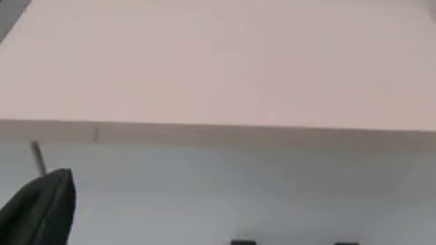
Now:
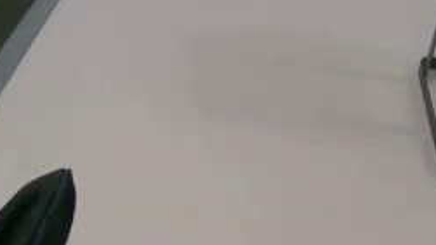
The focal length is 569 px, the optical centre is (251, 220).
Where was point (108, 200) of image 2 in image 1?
[156, 32]
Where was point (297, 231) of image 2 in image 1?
[322, 52]
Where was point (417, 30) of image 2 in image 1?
out of view
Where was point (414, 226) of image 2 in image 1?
[422, 51]
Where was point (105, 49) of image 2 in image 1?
out of view
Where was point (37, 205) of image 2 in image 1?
on the gripper
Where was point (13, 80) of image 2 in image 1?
out of view
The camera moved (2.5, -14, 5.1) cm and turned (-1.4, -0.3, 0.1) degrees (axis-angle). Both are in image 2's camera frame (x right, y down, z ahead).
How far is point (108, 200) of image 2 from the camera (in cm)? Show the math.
Match in image 1: (156, 32)
Lens distortion: small
Without the rotation = (156, 32) rotated by (1.4, 0.3, -0.1) degrees = (158, 17)
Disparity in y = 17 − 200 = -183 px
Pixels from centre = 17 − 220 = -203 px
Depth = (focal length × move down − pixels from centre × move ahead) / disparity = (569 × (-14) − (-203) × 5.1) / (-183) = (-7966 − (-1035.3)) / (-183) = -6930.7 / (-183) = 37.9 cm
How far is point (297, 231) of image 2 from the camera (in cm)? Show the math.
Match in image 1: (322, 52)
Lens distortion: small
Without the rotation = (322, 52) rotated by (1.4, 0.3, -0.1) degrees = (325, 37)
Disparity in y = 37 − 231 = -194 px
Pixels from centre = 37 − 220 = -183 px
Depth = (focal length × move down − pixels from centre × move ahead) / disparity = (569 × (-14) − (-183) × 5.1) / (-194) = (-7966 − (-933.3)) / (-194) = -7032.7 / (-194) = 36.3 cm
